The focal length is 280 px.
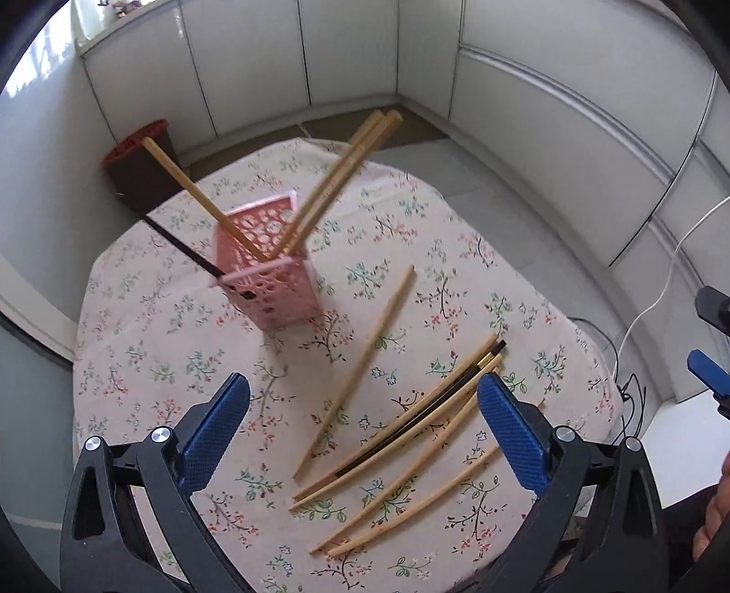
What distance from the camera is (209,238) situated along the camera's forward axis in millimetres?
336

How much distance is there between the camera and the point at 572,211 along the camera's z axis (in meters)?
0.557

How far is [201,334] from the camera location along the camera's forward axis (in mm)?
268

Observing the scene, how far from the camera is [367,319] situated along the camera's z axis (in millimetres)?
273

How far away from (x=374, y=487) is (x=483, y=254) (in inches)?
10.78

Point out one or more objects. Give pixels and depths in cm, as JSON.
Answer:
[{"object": "floral cloth", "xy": [159, 356], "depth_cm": 25.3}, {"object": "pink perforated holder", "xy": [269, 292], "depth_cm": 21.3}]

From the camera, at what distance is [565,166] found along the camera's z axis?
0.514m

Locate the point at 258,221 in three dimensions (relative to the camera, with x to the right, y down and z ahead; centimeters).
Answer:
(-9.5, -6.8, 23.1)

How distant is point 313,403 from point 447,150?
97.5 centimetres

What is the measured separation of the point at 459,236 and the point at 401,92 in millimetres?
1077

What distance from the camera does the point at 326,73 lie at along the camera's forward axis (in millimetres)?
848

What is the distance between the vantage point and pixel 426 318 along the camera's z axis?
0.273 metres

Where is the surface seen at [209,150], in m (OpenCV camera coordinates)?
(-0.644, -0.609, 0.915)

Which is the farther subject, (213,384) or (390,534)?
(213,384)

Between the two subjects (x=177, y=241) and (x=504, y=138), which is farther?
(x=504, y=138)

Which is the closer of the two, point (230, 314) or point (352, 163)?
point (352, 163)

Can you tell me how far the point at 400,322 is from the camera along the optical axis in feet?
0.890

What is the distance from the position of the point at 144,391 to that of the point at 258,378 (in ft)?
0.495
